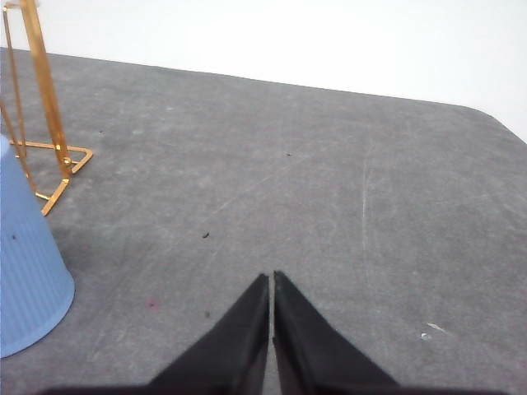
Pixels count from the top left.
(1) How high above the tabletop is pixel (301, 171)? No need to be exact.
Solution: 0 inches
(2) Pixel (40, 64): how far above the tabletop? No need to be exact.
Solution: 4 inches
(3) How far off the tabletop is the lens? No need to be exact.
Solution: 8 inches
